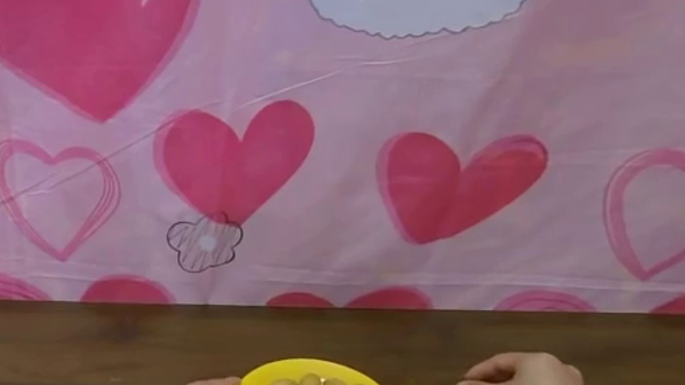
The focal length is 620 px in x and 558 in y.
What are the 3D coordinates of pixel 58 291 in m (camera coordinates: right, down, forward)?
(-0.329, 0.128, 0.677)

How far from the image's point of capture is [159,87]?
1.891 feet

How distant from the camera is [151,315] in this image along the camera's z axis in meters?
0.69

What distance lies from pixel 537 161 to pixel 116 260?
1.423 feet

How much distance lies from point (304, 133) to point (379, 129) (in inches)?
2.65

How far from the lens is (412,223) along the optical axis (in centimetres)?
67.8

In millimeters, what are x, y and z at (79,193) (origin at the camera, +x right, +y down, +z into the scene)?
(-274, -3, 627)

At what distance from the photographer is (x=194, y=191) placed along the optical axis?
2.067 ft

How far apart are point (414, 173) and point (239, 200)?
169 millimetres

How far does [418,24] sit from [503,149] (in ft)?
0.52

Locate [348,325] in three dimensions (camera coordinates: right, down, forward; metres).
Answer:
(0.008, 0.164, 0.712)

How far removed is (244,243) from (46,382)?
0.27 m

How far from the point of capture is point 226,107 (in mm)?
595

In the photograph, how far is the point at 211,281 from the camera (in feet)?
2.29

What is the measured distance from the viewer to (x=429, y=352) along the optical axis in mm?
678

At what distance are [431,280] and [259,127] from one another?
0.27 m

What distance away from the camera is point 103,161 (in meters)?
0.61

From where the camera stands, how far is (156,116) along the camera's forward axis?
1.935 ft
